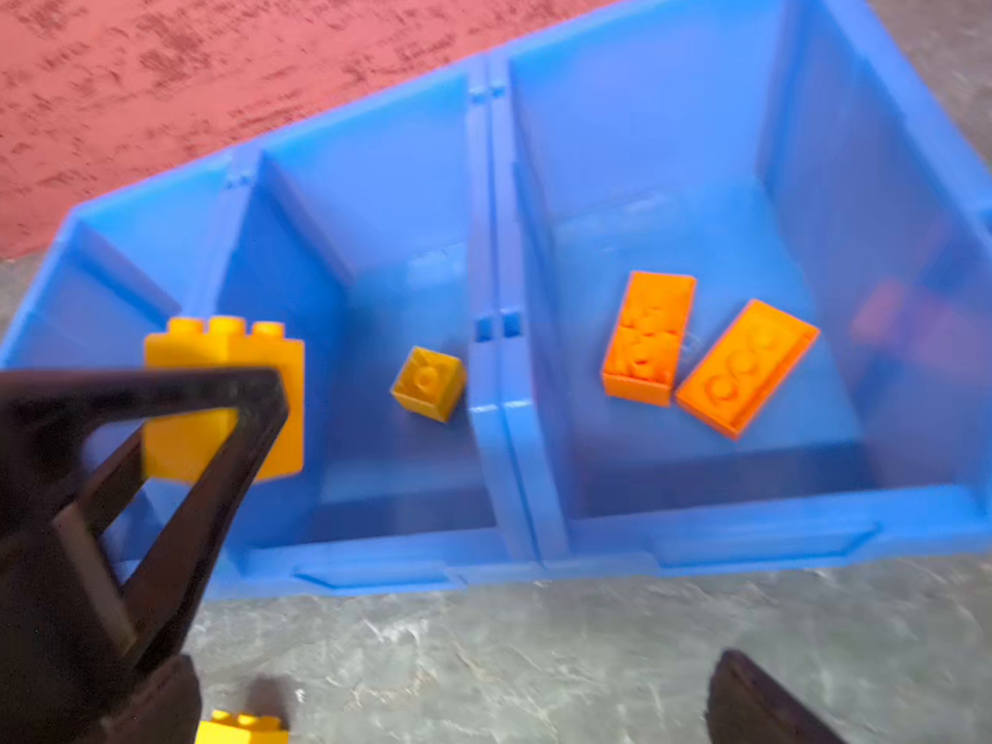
**Question:** Turned a quarter turn counterclockwise, would the yellow lego located at <432, 378> sit above the oblong orange lego located at <768, 340> in the picture?
**Answer:** No.

**Question:** With x increasing toward the image's left edge, which of the yellow lego located at <432, 378> or the oblong orange lego located at <768, 340> has the larger x?
**Answer:** The yellow lego.

